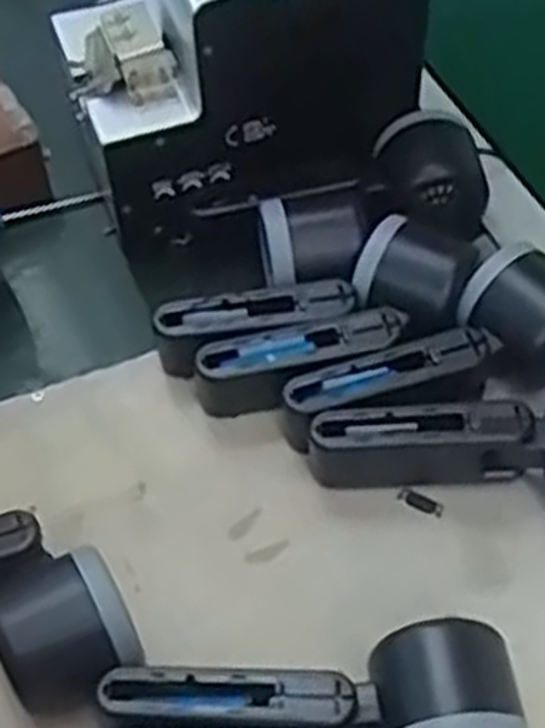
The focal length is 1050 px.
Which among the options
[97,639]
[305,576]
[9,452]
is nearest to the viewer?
[97,639]

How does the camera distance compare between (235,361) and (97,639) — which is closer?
(97,639)

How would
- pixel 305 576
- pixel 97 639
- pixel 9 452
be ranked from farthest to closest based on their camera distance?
1. pixel 9 452
2. pixel 305 576
3. pixel 97 639

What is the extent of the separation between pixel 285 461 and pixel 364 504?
0.152 feet

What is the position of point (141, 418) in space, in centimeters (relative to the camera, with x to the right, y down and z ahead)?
(-6.9, 2.9, 55.0)

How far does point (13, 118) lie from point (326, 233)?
0.696 feet

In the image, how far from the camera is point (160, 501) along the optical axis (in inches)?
20.28

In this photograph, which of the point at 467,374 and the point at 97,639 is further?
the point at 467,374

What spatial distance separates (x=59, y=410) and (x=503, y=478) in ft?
0.757

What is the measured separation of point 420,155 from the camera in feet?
1.968

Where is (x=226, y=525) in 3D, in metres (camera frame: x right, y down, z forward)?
(-0.022, 0.078, 0.504)

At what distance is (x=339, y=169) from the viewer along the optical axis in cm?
61.9

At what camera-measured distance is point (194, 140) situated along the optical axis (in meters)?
0.583

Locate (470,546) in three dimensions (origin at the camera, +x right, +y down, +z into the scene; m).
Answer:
(0.094, 0.087, 0.495)

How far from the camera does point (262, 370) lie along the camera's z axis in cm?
52.4

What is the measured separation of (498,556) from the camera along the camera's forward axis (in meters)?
0.490

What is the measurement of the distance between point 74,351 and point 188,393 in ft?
0.251

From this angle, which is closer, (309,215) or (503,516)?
(503,516)

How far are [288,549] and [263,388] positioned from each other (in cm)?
8.2

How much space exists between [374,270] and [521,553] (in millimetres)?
162

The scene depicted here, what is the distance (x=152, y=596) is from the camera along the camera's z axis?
476 mm

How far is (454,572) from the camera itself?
0.484 m

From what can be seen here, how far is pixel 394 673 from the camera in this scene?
40.7cm
